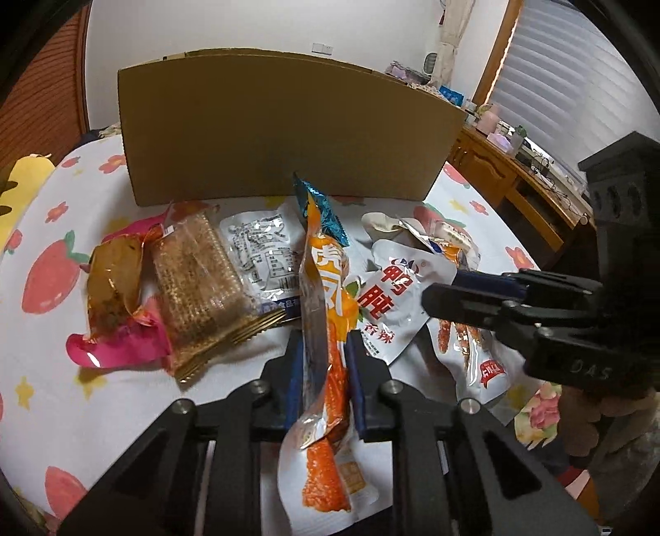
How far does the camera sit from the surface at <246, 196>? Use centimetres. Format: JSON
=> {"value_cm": 20.7}
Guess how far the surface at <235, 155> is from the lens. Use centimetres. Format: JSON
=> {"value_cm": 17.1}
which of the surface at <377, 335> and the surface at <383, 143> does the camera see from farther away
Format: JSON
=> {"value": "surface at <383, 143>"}
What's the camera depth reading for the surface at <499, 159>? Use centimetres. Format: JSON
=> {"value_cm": 104.1}
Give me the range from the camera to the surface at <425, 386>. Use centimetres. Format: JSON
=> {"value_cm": 13.5}
